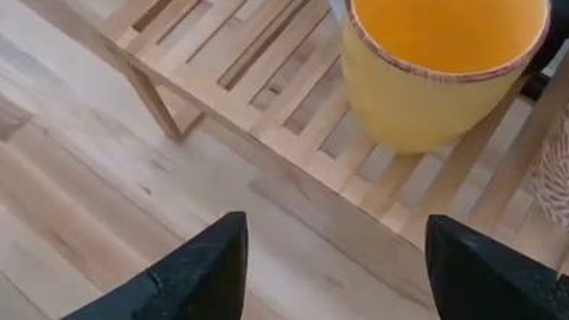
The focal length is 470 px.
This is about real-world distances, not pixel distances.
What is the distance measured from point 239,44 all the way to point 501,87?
179mm

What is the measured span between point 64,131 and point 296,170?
1.036 ft

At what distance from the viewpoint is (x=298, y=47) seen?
1.035ft

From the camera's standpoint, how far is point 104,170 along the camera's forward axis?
0.474m

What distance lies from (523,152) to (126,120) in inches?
15.01

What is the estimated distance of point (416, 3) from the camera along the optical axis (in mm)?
231

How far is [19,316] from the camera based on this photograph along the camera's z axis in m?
0.422

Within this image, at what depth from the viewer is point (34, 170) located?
1.572ft

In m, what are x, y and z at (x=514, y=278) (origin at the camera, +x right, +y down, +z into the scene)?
(0.036, 0.018, 0.072)

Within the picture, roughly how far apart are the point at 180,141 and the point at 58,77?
167 mm

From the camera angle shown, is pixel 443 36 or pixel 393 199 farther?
pixel 393 199

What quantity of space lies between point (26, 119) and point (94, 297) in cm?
21.2

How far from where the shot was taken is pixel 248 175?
0.462m

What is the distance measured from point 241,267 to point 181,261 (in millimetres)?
22

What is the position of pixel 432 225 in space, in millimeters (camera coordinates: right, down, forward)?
(33, 14, 104)

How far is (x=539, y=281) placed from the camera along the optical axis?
70 millimetres

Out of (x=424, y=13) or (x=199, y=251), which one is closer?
(x=199, y=251)

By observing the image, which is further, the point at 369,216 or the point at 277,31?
the point at 277,31

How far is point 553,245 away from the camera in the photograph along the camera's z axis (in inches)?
9.75

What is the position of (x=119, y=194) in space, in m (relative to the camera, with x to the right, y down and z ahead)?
(-0.161, 0.034, 0.463)

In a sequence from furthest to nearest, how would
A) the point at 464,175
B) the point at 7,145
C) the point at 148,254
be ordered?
the point at 7,145 > the point at 148,254 > the point at 464,175

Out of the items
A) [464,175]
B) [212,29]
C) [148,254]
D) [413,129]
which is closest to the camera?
[413,129]

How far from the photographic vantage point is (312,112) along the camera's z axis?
298mm
